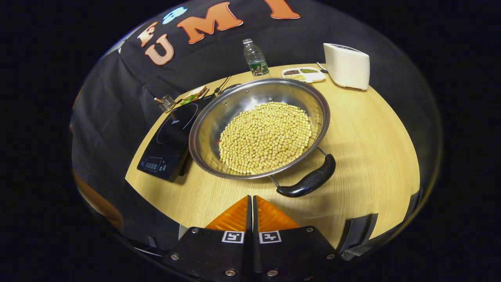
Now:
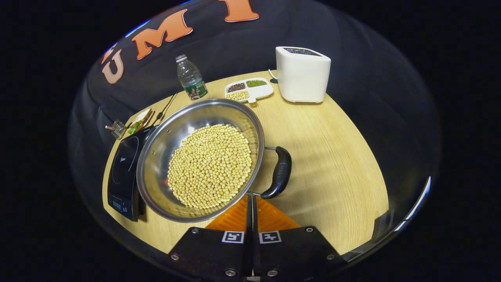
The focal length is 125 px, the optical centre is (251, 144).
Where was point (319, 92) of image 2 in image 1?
[364, 81]
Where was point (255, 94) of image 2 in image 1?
[310, 78]
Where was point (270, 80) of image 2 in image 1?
[320, 70]
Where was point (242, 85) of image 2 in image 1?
[297, 71]
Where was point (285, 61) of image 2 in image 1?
[334, 53]
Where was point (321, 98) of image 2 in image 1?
[366, 86]
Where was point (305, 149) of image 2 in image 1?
[356, 120]
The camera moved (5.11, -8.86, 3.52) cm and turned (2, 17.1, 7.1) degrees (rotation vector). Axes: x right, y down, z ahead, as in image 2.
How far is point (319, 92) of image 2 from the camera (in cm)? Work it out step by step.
Match in image 1: (364, 81)
Lens distortion: too large to triangulate
Depth by eye ~ 26.9 cm
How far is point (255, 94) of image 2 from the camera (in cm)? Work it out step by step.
Match in image 1: (310, 78)
Lens distortion: too large to triangulate
Depth by eye ~ 35.1 cm
